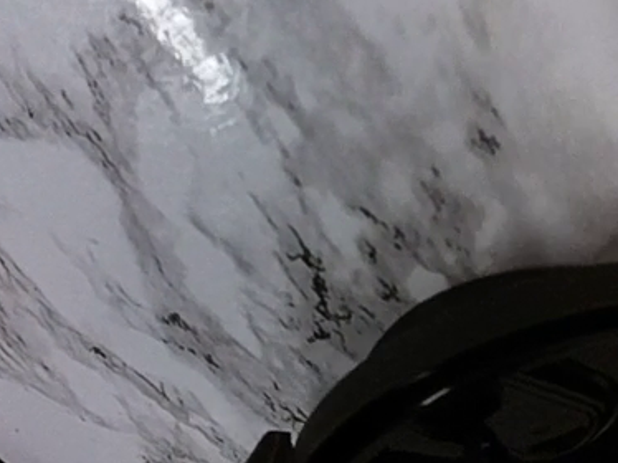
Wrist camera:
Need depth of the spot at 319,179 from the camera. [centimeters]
I'd estimate 8.2 cm.

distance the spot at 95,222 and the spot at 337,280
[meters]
Estimated: 0.042 m.

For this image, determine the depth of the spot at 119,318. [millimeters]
Close to 104 mm.

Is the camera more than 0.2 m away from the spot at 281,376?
No

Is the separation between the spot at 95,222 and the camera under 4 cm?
No

